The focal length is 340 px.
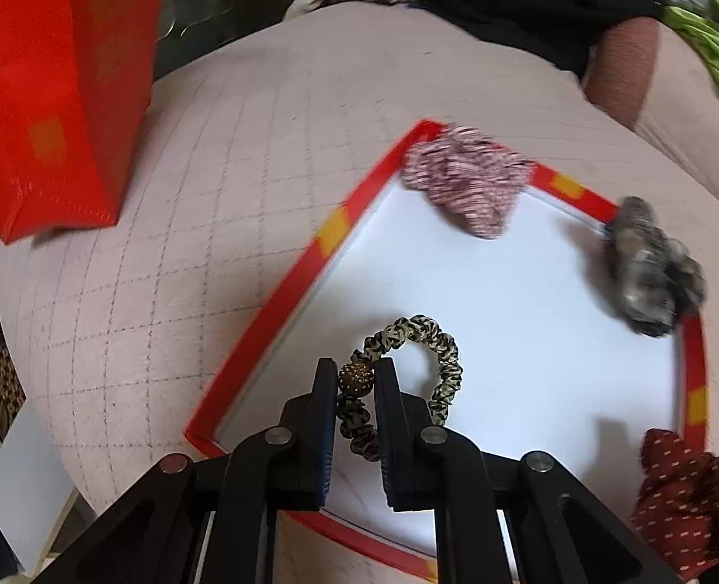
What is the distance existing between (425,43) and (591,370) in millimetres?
482

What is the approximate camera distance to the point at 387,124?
0.286 m

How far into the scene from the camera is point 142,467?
0.134 meters

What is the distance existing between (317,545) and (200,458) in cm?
6.9

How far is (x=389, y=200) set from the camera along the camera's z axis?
0.222 m

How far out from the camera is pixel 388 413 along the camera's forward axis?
0.092 meters

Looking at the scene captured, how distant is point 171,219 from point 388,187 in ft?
0.511

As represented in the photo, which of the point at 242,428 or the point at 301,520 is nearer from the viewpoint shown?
the point at 301,520

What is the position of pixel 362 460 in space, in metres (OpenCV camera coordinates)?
(0.001, 0.075, 0.139)

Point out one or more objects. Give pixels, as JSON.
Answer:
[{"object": "leopard-print beaded hair tie", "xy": [415, 353]}]

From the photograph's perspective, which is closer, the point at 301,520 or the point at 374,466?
the point at 301,520

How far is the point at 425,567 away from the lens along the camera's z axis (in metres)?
0.100

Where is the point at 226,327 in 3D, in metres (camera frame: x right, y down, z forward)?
(-0.071, 0.019, 0.174)

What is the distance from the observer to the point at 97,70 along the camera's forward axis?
12.8 centimetres

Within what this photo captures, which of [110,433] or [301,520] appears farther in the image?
[110,433]

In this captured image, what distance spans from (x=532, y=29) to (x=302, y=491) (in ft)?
2.240

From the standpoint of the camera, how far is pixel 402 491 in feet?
0.221

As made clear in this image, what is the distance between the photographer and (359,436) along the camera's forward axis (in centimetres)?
12.3
